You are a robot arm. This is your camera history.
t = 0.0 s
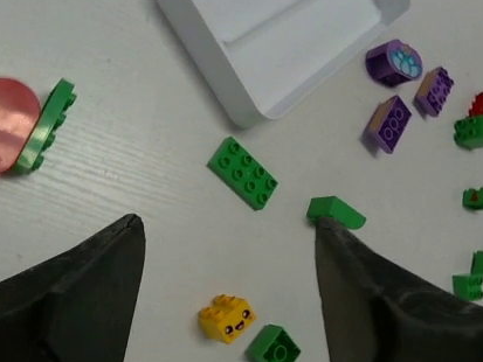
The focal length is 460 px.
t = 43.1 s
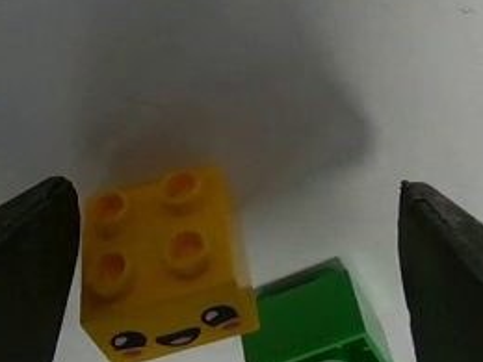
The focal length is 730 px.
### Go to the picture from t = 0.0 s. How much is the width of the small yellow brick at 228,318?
Roughly 4.2 cm.

